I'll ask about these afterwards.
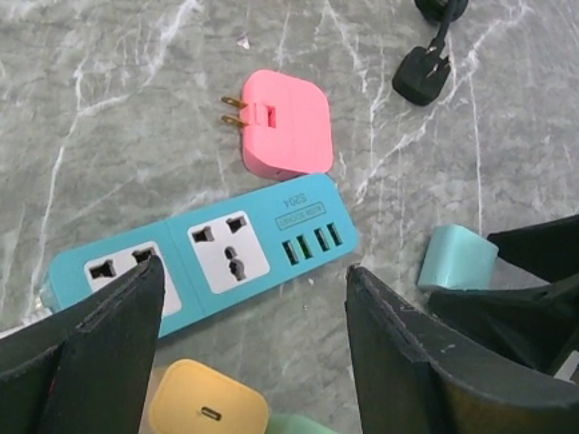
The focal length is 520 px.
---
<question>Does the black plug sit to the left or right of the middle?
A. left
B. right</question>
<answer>B.</answer>
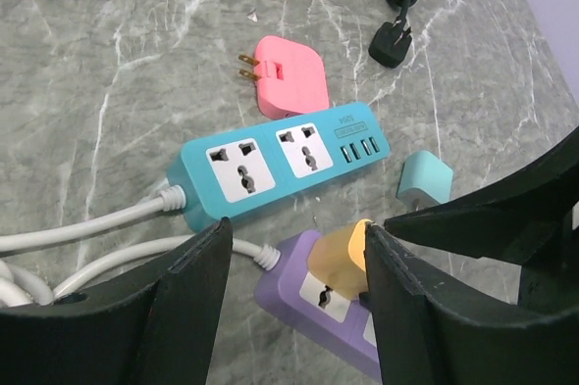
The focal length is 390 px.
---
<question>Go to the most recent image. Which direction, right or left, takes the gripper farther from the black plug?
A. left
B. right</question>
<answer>A.</answer>
